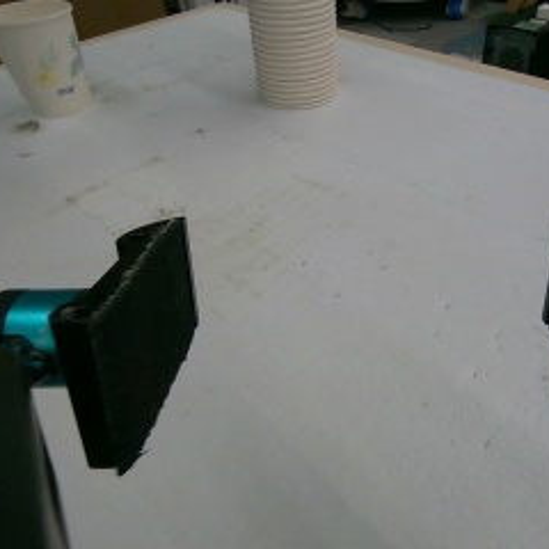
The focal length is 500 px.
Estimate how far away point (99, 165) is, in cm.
37.3
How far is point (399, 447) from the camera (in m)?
0.197
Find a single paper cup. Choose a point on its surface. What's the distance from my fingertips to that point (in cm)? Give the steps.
Where the fingertips would meet: at (370, 302), depth ≈ 11.2 cm
Single paper cup: at (35, 58), depth ≈ 40.5 cm
Ahead = object depth - fingertip depth = 40.5 - 11.2 = 29.3 cm
Right of the fingertips ≈ -25.2 cm
Down from the fingertips ≈ -18.3 cm
Straight-line distance = sqrt(ahead^2 + right^2 + down^2) = sqrt(29.3^2 + (-25.2)^2 + (-18.3)^2) = 42.8 cm
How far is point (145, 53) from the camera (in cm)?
56.0
